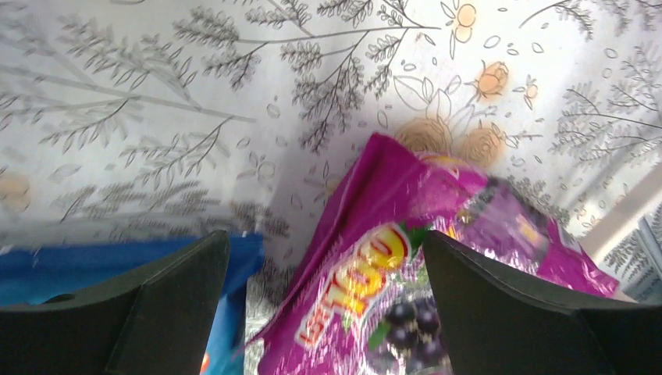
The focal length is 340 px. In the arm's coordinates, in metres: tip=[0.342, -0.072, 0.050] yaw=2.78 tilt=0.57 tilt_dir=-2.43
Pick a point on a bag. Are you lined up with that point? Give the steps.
Bag: pixel (44, 273)
Going straight down, the gripper lands at: (327, 233)
Gap right in the picture ≈ -0.116 m
Gap up in the picture ≈ -0.010 m
Picture right, in the arm's axes = (cos(yaw), sin(yaw)) = (cos(2.78), sin(2.78)) = (-0.935, 0.354)
Picture up, in the arm's axes = (-sin(yaw), cos(yaw)) = (-0.354, -0.935)
Move = gap right · picture right + gap up · picture up = -0.116 · (-0.935, 0.354) + (-0.010) · (-0.354, -0.935) = (0.112, -0.032) m
New position = tip + move = (0.342, -0.072) + (0.112, -0.032) = (0.454, -0.104) m
Length of the move = √(0.112² + (-0.032)²) = 0.116 m
Lined up (within 0.02 m)? 0.116 ≥ 0.02, so no
